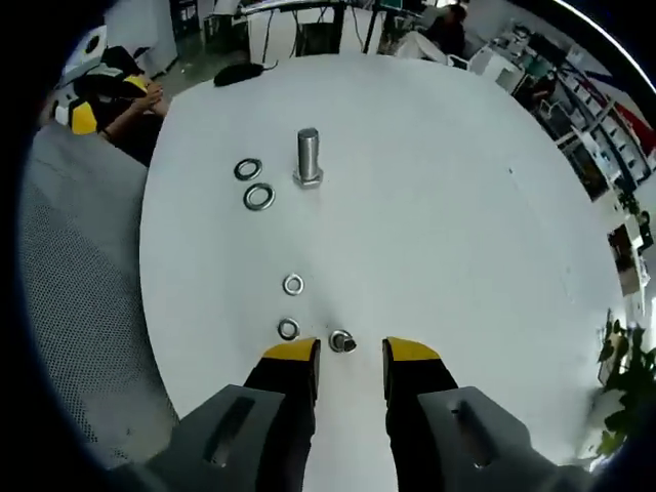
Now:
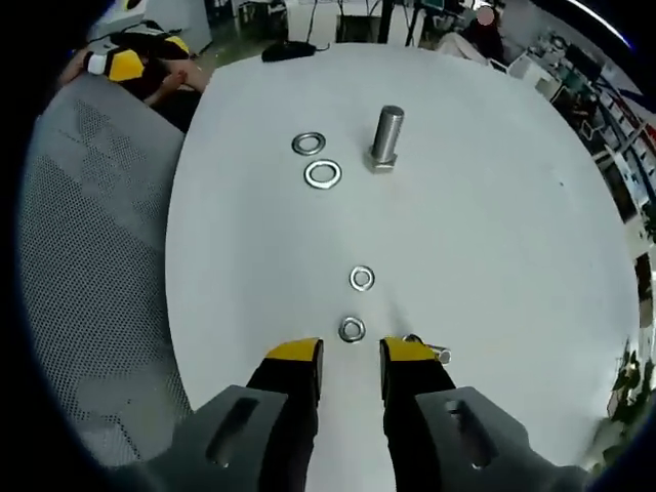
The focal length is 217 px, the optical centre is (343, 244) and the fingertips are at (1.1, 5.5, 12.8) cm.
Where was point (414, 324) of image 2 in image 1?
[345, 321]
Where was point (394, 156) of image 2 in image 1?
[320, 172]
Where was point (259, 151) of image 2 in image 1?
[207, 180]
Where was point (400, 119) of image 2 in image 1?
[315, 140]
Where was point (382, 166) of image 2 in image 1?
[309, 183]
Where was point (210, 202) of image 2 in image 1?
[171, 229]
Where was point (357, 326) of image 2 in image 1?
[294, 326]
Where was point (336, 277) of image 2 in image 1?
[273, 285]
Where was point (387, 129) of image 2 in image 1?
[306, 150]
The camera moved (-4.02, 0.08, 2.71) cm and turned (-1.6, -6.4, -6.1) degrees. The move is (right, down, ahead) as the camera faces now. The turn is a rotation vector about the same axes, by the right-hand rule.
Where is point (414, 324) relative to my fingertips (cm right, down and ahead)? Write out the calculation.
Match in image 1: (345, 321)
Lens distortion: too large to triangulate
Depth ≈ 15.4 cm
Right of the camera ≈ 5.5 cm
Down from the camera ≈ 6.2 cm
Offset = (right, down, depth) - fingertips = (5.5, 6.2, 15.4) - (1.1, 5.5, 12.8) = (4.4, 0.7, 2.6) cm
Between the fingers? no
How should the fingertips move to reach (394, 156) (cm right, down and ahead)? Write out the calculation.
Match in image 1: (320, 172)
Lens distortion: too large to triangulate
Depth ≈ 19.7 cm
Right of the camera ≈ 5.0 cm
Down from the camera ≈ -8.6 cm
Offset = (right, down, depth) - fingertips = (5.0, -8.6, 19.7) - (1.1, 5.5, 12.8) = (3.9, -14.1, 6.9) cm
Between the fingers? no
